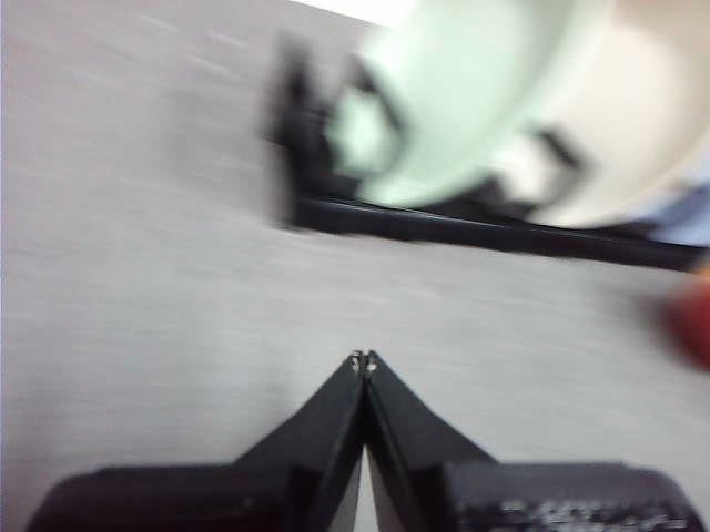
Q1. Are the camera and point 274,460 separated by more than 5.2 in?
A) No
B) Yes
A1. A

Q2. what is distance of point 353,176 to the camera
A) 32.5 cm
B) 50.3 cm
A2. A

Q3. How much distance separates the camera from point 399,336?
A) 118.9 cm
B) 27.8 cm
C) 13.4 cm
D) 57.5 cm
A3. B

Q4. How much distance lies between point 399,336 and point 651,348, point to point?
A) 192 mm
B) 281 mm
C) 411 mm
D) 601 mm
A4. A

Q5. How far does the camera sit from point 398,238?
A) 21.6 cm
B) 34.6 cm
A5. B

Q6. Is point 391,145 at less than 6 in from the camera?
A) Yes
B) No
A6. B

